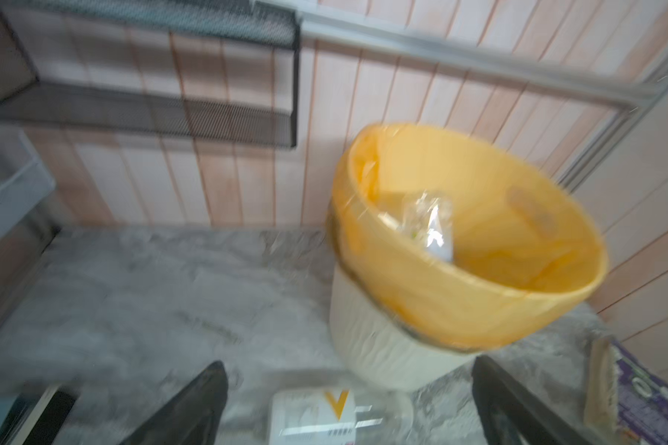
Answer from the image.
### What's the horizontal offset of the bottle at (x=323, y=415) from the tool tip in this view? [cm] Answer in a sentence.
Taken left-right from the claw, the bottle at (x=323, y=415) is located 2.9 centimeters left.

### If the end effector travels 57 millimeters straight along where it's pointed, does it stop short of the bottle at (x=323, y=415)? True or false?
true

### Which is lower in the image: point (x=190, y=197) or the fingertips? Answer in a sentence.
The fingertips are lower in the image.

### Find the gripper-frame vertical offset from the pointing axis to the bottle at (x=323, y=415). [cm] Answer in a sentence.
For the arm to point straight at the bottle at (x=323, y=415), its up/down shift in the end effector's frame is 23.0 centimeters down.

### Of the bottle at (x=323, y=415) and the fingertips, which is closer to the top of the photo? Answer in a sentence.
The fingertips are nearer the top of the photo than the bottle at (x=323, y=415).

